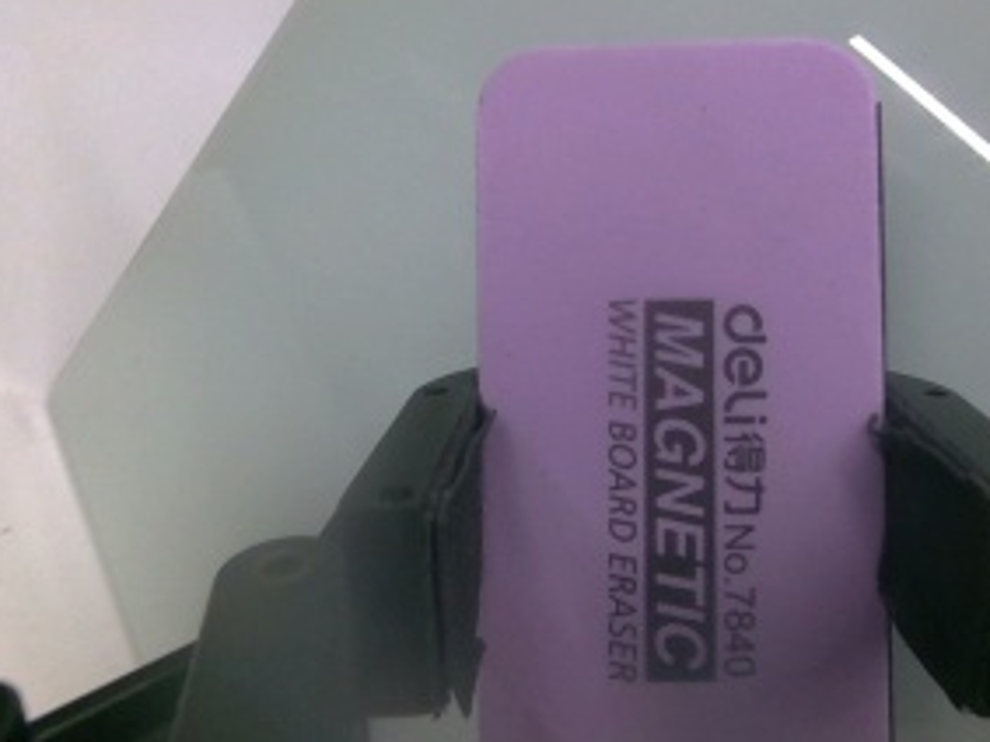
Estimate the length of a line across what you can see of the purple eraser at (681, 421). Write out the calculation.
Physical span: about 3.9 cm
Opposite edges: (498, 421), (869, 421)
Apparent span = 869 - 498 = 371 px
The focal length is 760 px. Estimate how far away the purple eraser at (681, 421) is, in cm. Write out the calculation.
Depth = focal length * physical span / apparent span = 760 * 3.9 / 371 = 8.0 cm
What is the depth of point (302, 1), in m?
0.178
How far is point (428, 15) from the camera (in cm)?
15.7
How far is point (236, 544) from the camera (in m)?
0.189
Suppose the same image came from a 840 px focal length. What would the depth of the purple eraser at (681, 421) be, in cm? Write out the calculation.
Depth = focal length * physical span / apparent span = 840 * 3.9 / 371 = 8.8 cm
